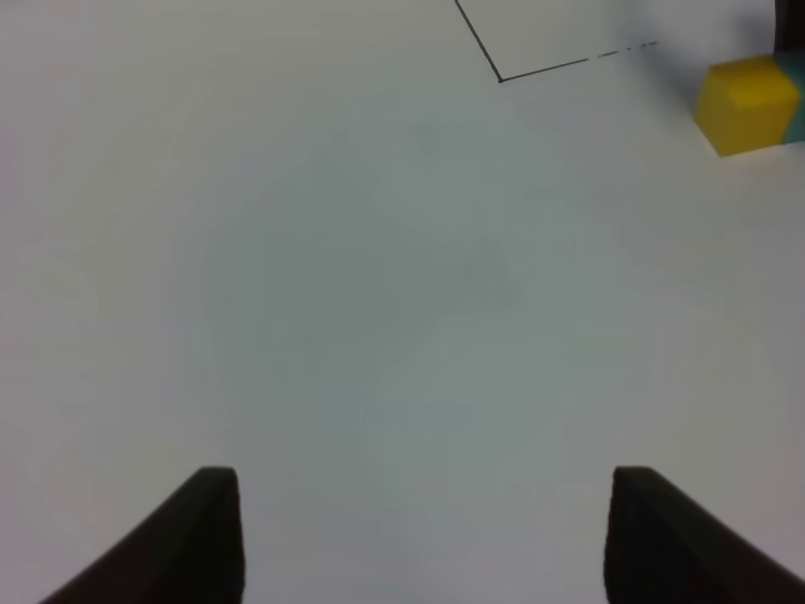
For a straight-on approach to the yellow cube, shift the end effector 20.0 cm right and 0.9 cm up.
In this image, the depth of the yellow cube is roughly 45.8 cm.
